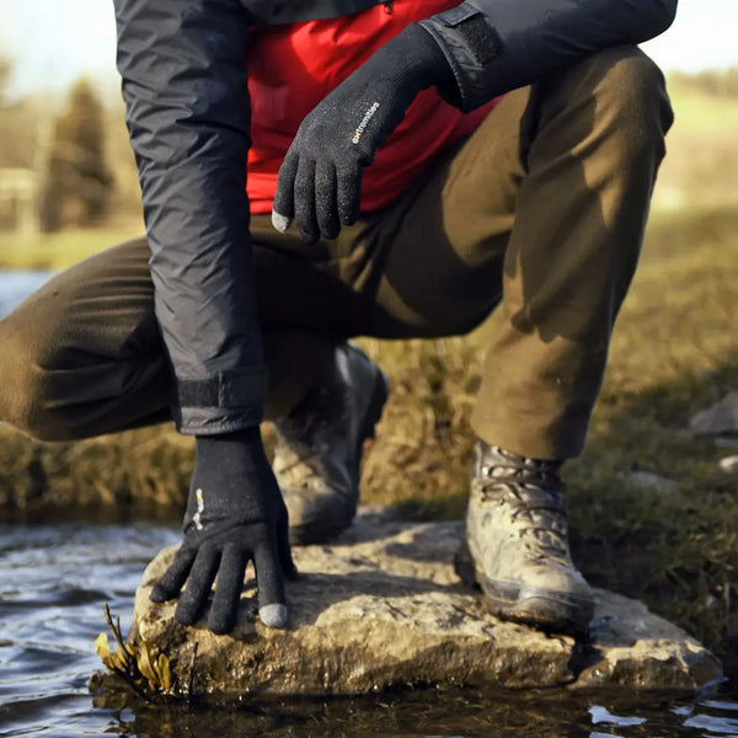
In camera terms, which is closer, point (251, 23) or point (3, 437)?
point (251, 23)

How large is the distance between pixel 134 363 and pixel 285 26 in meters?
0.84

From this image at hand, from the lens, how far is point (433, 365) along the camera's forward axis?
4242 mm

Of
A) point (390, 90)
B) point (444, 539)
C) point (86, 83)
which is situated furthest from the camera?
point (86, 83)

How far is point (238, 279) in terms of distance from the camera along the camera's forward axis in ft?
7.24

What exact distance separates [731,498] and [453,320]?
1.00 m

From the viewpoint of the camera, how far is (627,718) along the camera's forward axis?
212 cm

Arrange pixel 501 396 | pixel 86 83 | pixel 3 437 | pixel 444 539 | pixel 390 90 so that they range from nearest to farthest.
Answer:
1. pixel 390 90
2. pixel 501 396
3. pixel 444 539
4. pixel 3 437
5. pixel 86 83

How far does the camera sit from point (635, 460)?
3.63 m

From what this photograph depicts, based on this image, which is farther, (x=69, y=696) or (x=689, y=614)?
(x=689, y=614)

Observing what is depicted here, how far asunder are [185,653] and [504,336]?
0.96 m

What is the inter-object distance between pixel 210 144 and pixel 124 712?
3.82 ft

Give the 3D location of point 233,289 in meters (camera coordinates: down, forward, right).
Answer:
(-0.16, 2.19, -0.28)

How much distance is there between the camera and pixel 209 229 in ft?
7.16

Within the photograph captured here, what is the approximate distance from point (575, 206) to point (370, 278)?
0.63 meters

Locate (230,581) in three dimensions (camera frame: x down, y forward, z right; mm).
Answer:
(421, 2129, -274)

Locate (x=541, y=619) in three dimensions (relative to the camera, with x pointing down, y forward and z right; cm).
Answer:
(52, 225, 36)

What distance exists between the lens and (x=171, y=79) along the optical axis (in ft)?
7.34

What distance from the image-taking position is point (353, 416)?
3.04 meters

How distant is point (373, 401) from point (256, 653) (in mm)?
1137

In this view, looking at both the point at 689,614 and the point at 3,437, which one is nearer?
the point at 689,614

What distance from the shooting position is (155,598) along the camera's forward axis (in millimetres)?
2244

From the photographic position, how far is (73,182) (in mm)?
28516
